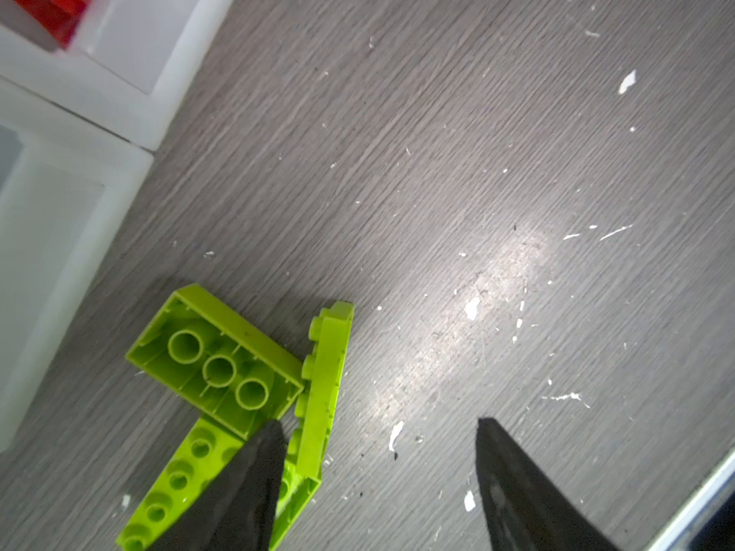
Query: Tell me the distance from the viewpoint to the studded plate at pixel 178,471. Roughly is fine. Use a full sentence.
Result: The depth of the studded plate at pixel 178,471 is 0.13 m.
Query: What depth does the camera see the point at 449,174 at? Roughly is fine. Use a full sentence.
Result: The point at 449,174 lies at roughly 0.15 m from the camera.
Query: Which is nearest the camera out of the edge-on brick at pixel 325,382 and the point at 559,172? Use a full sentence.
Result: Of the edge-on brick at pixel 325,382 and the point at 559,172, nearest the camera position is the edge-on brick at pixel 325,382.
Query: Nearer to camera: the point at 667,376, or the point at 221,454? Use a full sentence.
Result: Of the point at 667,376 and the point at 221,454, the shallower in depth is the point at 221,454.
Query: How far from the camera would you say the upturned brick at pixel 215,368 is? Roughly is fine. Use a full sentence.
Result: The depth at the upturned brick at pixel 215,368 is 0.13 m.
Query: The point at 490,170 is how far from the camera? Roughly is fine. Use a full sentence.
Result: The point at 490,170 sits 0.15 m from the camera.
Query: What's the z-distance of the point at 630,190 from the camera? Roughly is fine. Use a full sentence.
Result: From the lens, the point at 630,190 is about 0.16 m away.
